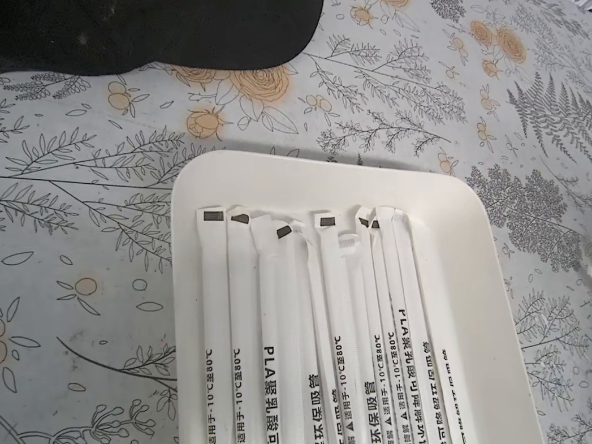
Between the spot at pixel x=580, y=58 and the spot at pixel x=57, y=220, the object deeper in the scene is the spot at pixel x=580, y=58.
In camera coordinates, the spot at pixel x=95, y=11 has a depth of 19.3 cm.
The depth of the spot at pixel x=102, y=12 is 19.1 cm.
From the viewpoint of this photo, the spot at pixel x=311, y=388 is 18.7 cm away.
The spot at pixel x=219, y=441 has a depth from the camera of 16.4 cm.
